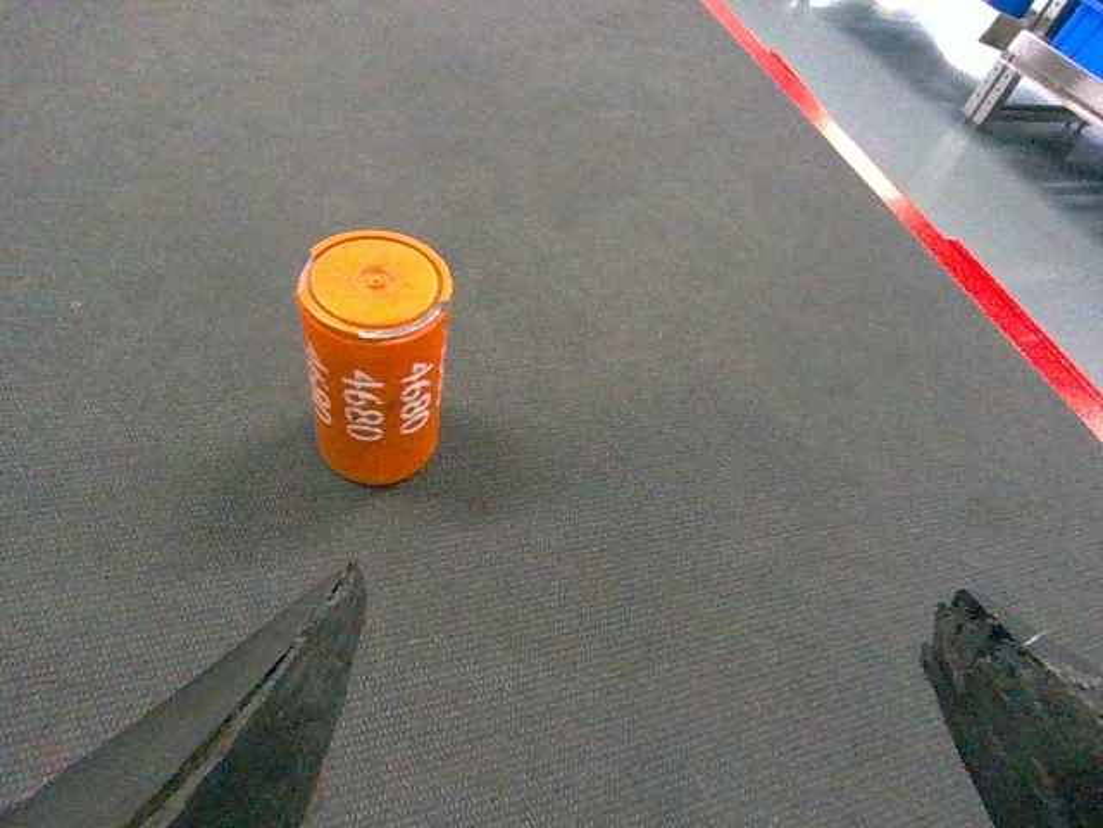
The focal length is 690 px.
The width of the upright orange cap is 3.9 cm.
